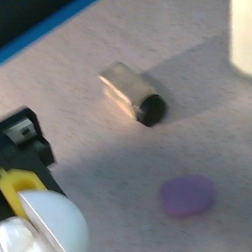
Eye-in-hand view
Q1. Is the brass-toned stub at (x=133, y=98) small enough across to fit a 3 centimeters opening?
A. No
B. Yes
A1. A.

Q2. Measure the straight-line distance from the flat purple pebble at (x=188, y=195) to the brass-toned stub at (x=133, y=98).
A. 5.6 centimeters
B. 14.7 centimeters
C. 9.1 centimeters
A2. B.

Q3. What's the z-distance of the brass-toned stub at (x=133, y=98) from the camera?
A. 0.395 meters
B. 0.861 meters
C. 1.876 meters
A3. A.

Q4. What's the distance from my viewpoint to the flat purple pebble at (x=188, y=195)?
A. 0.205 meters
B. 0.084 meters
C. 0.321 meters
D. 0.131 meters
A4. C.

